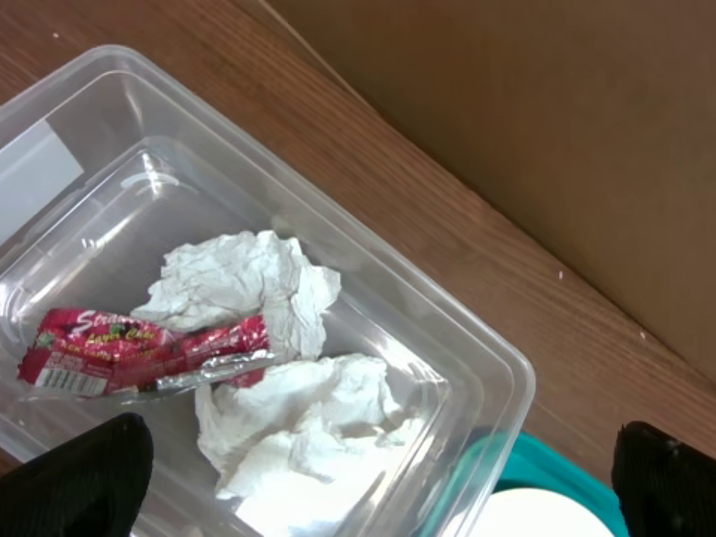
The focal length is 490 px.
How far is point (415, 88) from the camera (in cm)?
38.6
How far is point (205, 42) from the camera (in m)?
0.400
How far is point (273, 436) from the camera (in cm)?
30.3
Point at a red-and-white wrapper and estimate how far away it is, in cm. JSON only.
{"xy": [103, 352], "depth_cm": 28.8}
